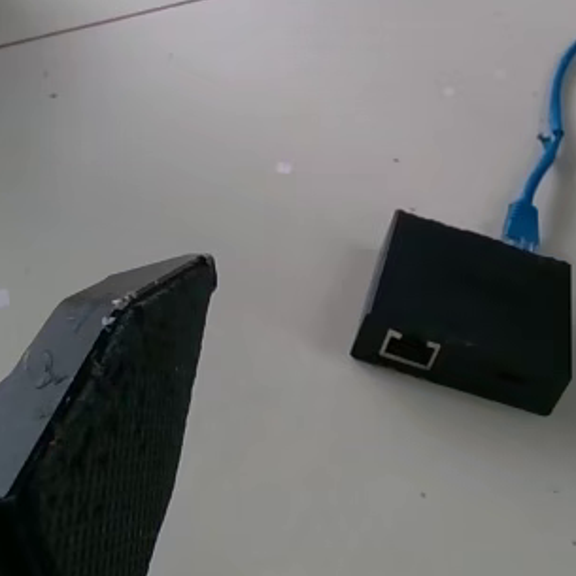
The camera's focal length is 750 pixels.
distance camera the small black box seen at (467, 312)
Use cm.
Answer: 19
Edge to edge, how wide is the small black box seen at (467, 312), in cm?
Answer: 5
